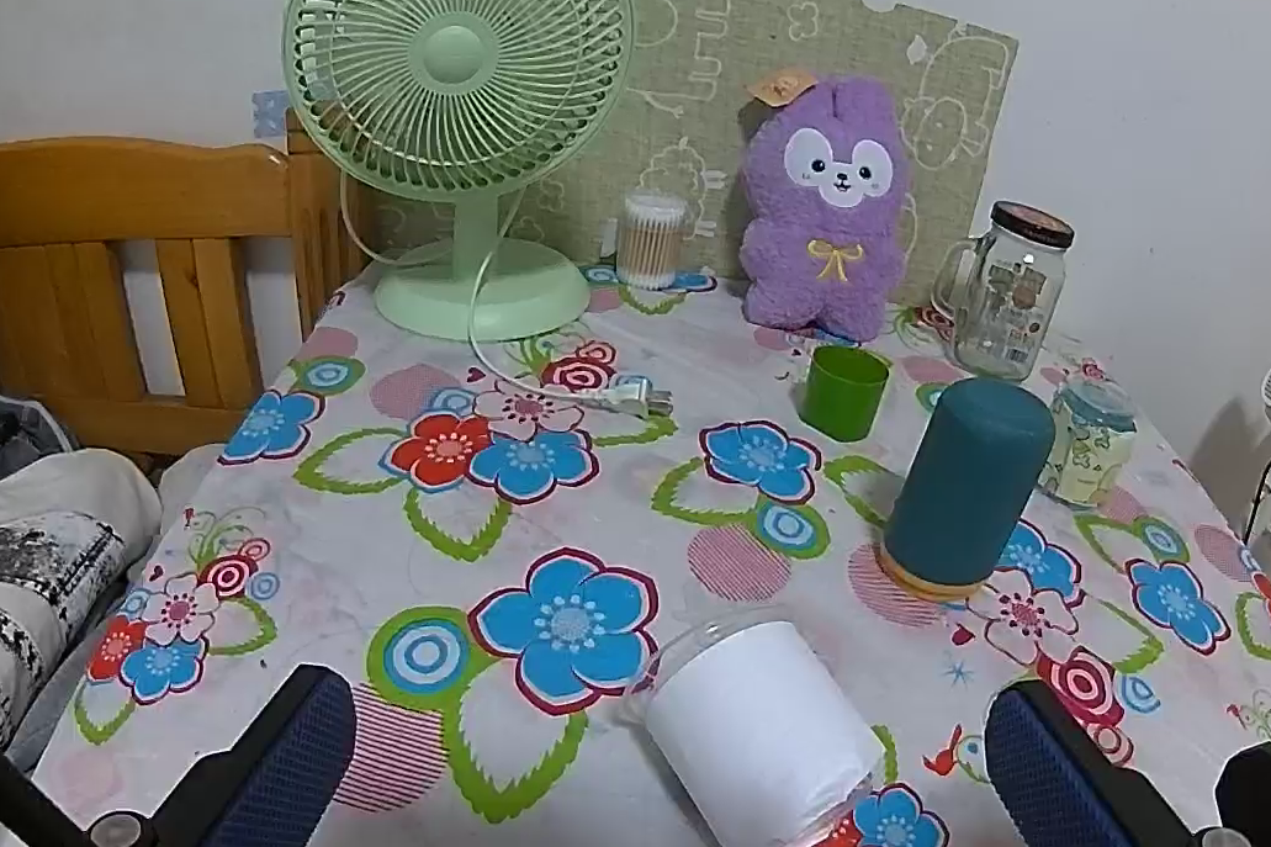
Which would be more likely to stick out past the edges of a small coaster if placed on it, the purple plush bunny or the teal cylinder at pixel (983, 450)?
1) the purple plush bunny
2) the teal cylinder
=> 1) the purple plush bunny
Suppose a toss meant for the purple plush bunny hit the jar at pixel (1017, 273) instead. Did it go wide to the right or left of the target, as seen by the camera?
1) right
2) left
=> 1) right
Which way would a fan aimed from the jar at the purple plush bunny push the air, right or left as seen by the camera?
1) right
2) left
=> 2) left
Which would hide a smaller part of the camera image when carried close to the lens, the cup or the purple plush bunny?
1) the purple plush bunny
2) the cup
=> 2) the cup
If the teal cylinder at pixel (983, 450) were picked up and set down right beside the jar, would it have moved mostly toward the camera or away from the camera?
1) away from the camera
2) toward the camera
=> 1) away from the camera
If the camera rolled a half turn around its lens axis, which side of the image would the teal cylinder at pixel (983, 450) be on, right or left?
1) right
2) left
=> 2) left
